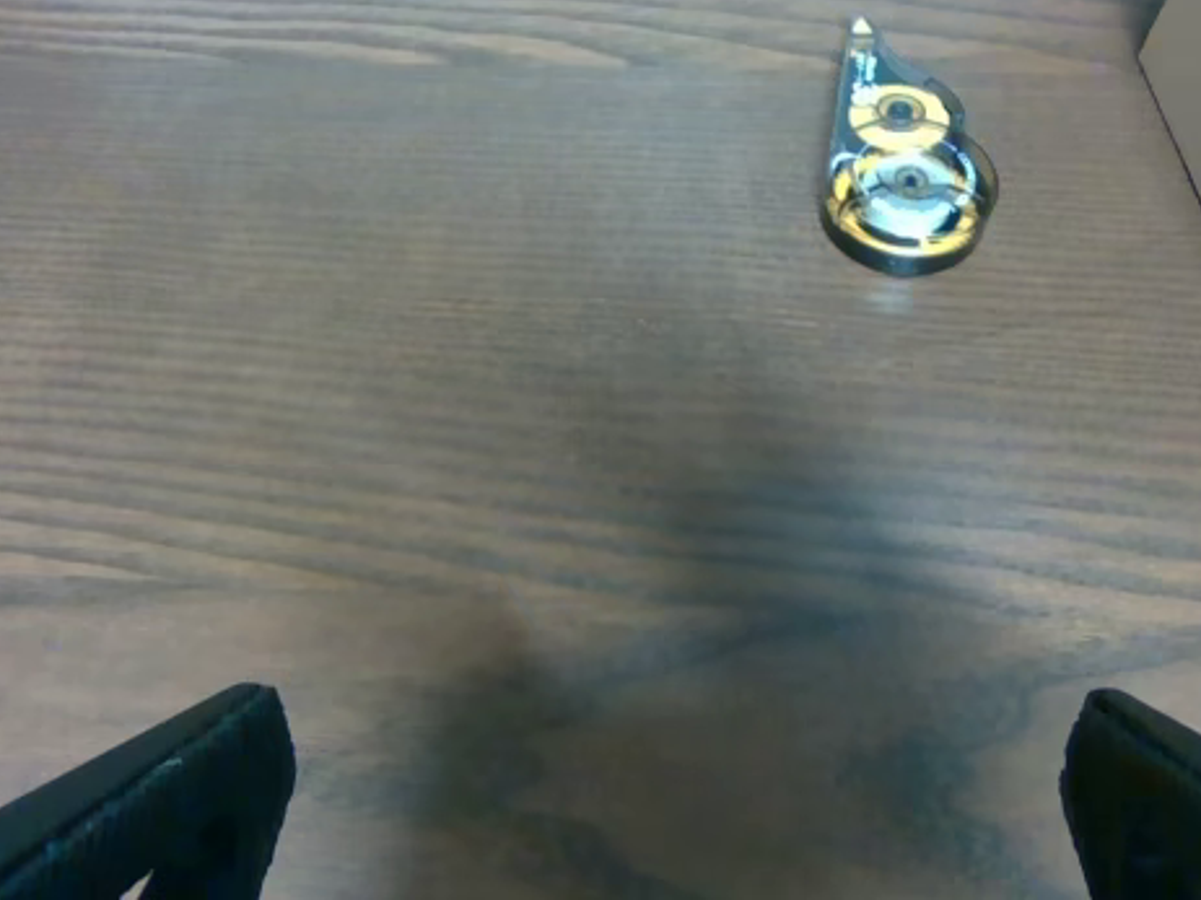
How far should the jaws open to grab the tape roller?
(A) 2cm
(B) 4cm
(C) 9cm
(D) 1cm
(B) 4cm
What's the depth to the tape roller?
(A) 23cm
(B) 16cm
(A) 23cm
